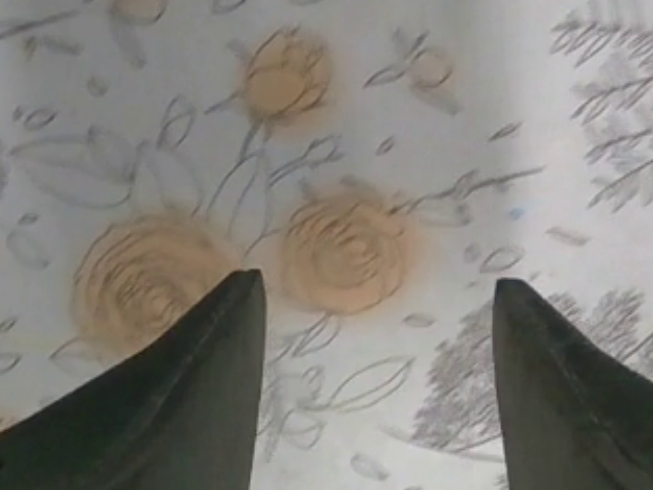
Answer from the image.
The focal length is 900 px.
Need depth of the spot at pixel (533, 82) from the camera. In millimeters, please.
181 mm from the camera.
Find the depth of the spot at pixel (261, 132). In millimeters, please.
Maybe 188 mm.
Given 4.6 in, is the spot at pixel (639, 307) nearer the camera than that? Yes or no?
no
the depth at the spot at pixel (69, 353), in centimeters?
It's roughly 20.5 cm from the lens.
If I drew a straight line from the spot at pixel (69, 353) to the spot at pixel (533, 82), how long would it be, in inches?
About 4.6 in, straight-line.
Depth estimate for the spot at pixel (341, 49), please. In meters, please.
That's 0.182 m.
